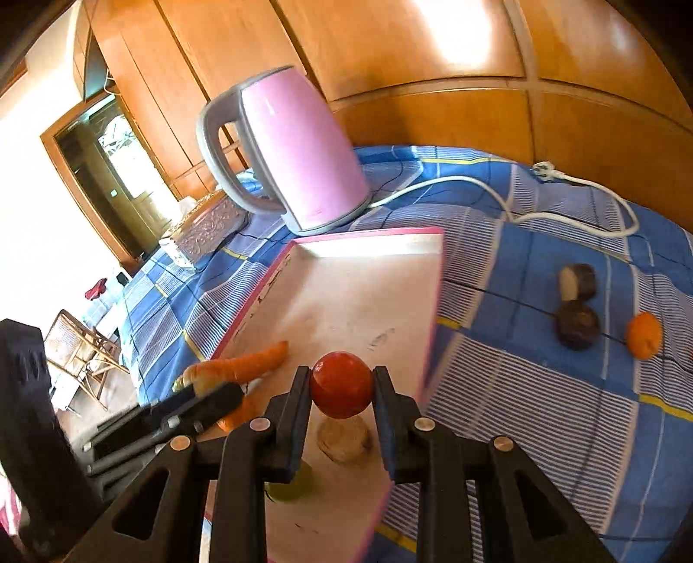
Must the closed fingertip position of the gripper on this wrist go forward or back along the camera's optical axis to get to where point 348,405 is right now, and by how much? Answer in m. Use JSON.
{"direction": "back", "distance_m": 0.029}

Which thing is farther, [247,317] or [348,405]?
[247,317]

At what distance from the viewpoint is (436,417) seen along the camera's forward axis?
0.521 ft

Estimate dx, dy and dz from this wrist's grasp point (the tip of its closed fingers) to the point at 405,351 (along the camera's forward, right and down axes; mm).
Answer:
(68, 49, 2)

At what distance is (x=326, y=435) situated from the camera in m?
0.148

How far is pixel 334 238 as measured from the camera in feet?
0.983

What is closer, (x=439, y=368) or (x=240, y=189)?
(x=439, y=368)

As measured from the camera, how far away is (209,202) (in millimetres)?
467

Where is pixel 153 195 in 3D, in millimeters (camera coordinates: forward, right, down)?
(2904, -2676, -1512)

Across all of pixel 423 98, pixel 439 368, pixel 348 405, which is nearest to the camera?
pixel 348 405

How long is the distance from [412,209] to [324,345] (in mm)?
200

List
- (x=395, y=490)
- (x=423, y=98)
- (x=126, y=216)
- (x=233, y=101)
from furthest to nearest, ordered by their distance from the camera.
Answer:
(x=126, y=216), (x=423, y=98), (x=233, y=101), (x=395, y=490)

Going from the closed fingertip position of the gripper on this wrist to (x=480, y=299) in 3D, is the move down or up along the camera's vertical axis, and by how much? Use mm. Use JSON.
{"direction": "up", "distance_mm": 38}

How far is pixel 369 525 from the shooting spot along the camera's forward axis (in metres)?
0.100

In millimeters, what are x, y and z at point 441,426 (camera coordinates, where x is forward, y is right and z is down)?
(73, 32, 39)

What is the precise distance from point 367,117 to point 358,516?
1.811 feet

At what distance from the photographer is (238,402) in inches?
5.50

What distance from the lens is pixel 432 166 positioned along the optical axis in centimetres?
38.4

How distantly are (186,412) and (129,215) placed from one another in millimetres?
4307

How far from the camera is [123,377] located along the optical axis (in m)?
1.276

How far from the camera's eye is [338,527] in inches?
4.84

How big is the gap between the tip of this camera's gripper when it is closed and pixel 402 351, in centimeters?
8.4

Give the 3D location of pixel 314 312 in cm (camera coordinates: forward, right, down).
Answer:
(26.4, -2.6, 1.1)

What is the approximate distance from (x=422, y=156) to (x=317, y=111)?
7.82 inches

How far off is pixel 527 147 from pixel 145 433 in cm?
54.8

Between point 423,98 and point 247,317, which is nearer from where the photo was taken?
point 247,317

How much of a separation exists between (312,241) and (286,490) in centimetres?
26.4
